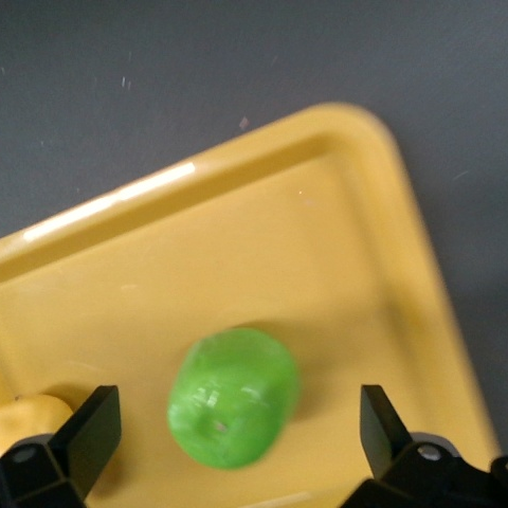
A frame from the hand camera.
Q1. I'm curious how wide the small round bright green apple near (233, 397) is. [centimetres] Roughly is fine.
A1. ~7 centimetres

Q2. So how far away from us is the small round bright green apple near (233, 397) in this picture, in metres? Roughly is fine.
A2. ~0.21 metres

